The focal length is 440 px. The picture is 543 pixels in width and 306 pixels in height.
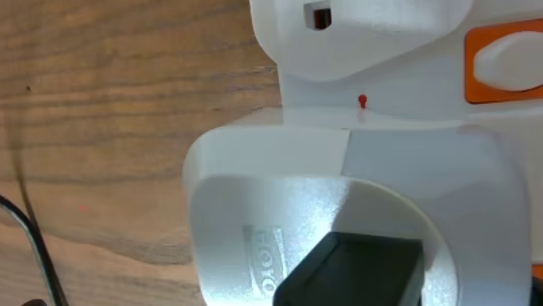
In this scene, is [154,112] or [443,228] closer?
[443,228]

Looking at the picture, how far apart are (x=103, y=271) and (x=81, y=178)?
0.047 metres

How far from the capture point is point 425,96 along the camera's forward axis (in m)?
0.096

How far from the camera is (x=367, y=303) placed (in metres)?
0.057

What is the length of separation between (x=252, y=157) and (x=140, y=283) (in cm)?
13.7

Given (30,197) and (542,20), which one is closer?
(542,20)

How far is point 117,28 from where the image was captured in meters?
0.159

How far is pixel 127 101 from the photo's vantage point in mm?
167

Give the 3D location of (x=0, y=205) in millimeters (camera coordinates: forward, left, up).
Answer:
(207, 131, -25)

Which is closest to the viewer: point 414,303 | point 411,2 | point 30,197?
point 414,303

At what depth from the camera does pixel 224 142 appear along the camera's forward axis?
8.9 centimetres

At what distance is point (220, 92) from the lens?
149mm

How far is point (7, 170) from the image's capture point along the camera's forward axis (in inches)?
8.39

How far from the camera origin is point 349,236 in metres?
0.075

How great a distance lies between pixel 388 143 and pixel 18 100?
0.180 meters

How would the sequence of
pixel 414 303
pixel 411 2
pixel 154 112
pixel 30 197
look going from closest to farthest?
pixel 414 303, pixel 411 2, pixel 154 112, pixel 30 197

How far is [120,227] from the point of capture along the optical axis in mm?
190

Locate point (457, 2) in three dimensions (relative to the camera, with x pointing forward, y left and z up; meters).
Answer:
(0.085, -0.036, 0.029)

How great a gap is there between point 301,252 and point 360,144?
2.3 centimetres

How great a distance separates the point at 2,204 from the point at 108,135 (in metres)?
0.076

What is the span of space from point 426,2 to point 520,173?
0.037 metres

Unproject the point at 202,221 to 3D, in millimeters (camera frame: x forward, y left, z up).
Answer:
(92, 15, -15)

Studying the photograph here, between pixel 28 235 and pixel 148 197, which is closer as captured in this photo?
pixel 148 197
